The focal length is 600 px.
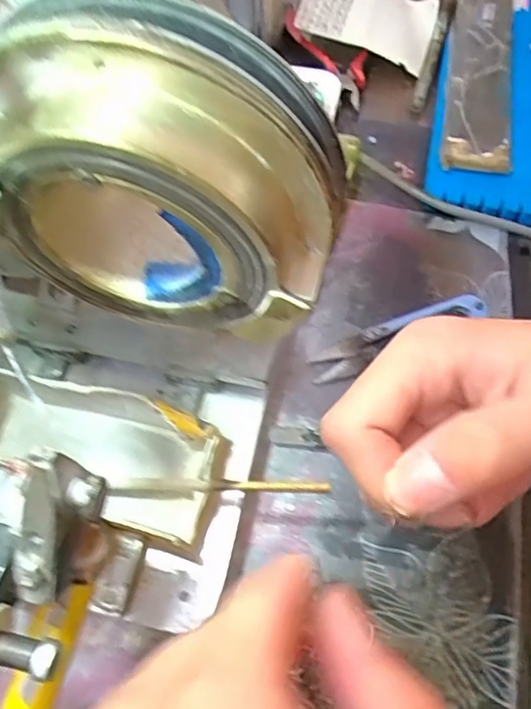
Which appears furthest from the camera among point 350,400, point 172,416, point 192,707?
point 172,416

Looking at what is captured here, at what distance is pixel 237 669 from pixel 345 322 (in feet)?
0.84

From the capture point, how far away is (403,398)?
0.18 metres

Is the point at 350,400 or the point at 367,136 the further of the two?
the point at 367,136

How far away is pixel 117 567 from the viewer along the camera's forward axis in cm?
25.9

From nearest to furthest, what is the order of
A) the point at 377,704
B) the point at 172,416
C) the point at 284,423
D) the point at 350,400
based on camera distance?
the point at 377,704 < the point at 350,400 < the point at 172,416 < the point at 284,423

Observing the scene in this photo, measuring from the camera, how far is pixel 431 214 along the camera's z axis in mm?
371

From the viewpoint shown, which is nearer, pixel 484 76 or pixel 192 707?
pixel 192 707

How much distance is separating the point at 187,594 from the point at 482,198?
0.28m

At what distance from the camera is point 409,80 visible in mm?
423

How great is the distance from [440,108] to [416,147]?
0.03 metres

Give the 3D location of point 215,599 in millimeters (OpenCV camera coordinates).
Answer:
(-22, 105, 262)

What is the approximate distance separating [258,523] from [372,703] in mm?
175

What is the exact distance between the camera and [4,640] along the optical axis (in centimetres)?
16.0

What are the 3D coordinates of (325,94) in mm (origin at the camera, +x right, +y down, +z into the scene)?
(40, -174, 394)

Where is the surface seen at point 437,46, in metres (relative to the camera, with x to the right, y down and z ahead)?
(0.121, -0.216, 0.411)

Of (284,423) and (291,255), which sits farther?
(284,423)

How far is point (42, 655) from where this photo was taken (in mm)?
157

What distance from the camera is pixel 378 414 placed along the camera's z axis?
0.572 feet

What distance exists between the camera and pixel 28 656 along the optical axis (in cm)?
15.8

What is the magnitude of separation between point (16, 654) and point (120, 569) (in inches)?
4.01

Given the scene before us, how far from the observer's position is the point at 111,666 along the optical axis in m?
0.27

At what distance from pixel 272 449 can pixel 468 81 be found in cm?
28.0
